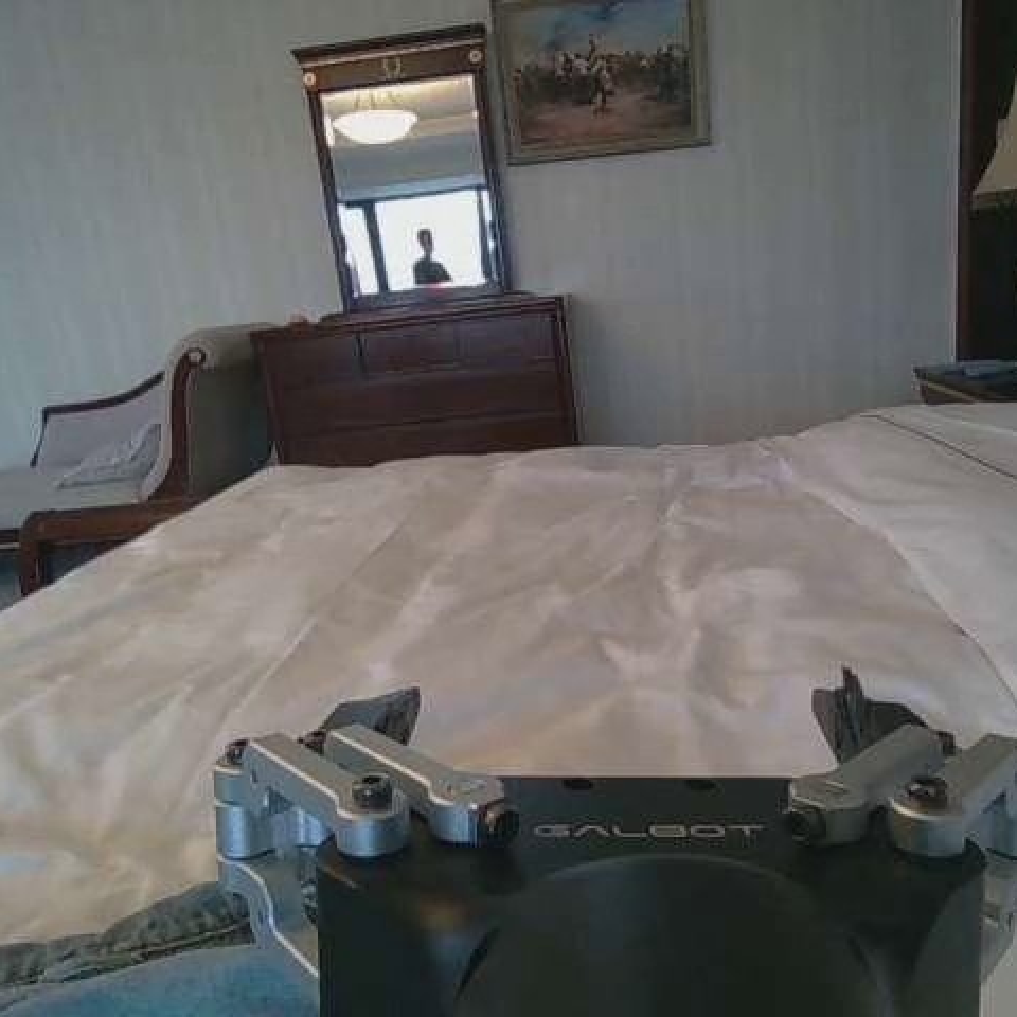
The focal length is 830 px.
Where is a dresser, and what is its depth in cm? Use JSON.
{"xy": [441, 380], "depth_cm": 305.4}
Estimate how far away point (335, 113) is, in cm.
322.8
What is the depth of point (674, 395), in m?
3.515
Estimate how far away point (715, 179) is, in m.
3.278
